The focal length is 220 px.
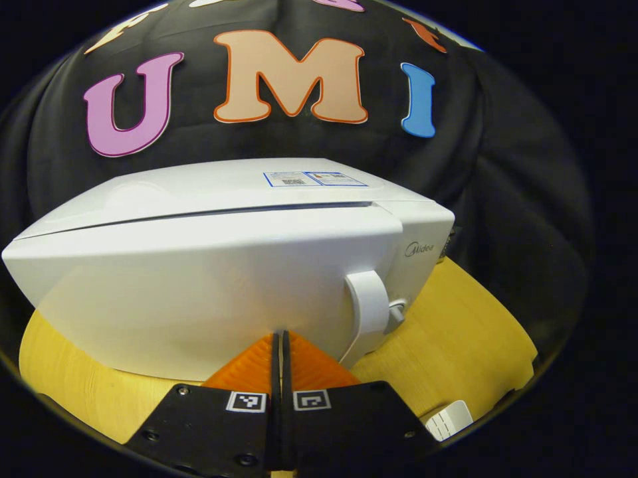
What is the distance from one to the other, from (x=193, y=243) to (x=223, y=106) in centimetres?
40.6

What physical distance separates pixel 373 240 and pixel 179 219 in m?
0.105

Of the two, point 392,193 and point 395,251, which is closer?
point 395,251

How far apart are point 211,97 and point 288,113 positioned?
6.57 inches

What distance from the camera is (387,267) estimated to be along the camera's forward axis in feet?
0.418

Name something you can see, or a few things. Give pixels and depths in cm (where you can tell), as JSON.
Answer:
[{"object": "small white tray", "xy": [449, 419]}, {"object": "microwave door", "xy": [210, 291], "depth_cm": 9.6}, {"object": "handle", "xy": [367, 308], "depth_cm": 11.1}, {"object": "tabletop", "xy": [469, 331]}]

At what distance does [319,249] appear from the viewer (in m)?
0.103

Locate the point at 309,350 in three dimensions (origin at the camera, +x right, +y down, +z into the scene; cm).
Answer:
(-0.3, 7.5, 11.0)

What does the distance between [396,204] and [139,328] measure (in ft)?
0.686

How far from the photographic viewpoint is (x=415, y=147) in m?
0.514

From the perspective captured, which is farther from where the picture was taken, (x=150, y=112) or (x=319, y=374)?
(x=150, y=112)

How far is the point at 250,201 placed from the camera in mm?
118

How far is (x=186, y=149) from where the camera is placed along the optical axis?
34.1 cm

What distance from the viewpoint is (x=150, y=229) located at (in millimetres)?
83

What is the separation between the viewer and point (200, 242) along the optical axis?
0.272ft

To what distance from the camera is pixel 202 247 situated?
3.27 inches

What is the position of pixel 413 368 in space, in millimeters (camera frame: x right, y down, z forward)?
(163, 224, 251)
